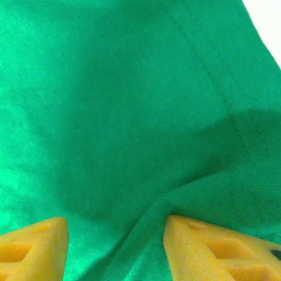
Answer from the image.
**In the gripper frame, what is the left/right and up/down move toward the cloth ridge located at (x=159, y=222)?**
right: 0.7 inches, up: 0.1 inches

